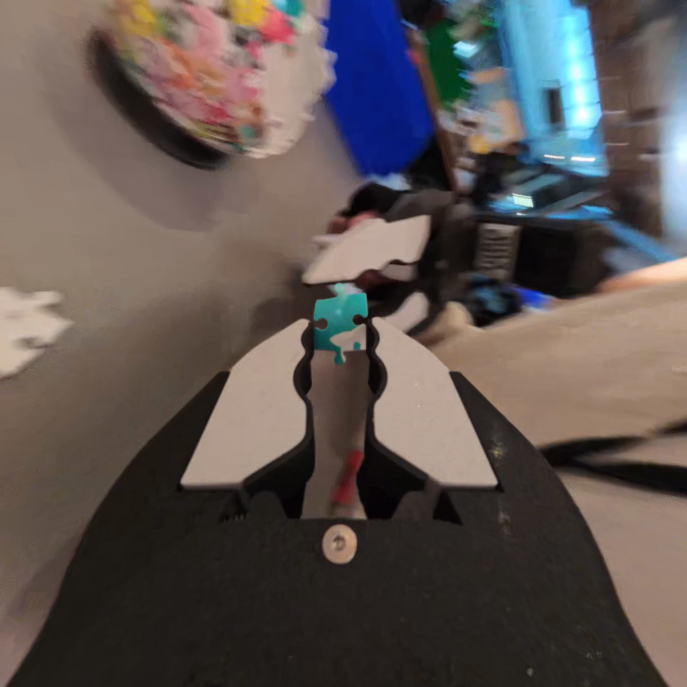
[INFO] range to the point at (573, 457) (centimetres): 22.1
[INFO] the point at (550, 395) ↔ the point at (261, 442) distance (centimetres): 27.1
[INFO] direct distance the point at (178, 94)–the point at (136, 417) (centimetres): 16.3
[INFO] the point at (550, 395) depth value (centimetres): 25.1
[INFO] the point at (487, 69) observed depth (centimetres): 221.5
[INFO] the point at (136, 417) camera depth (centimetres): 14.2
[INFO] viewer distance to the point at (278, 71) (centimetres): 14.1
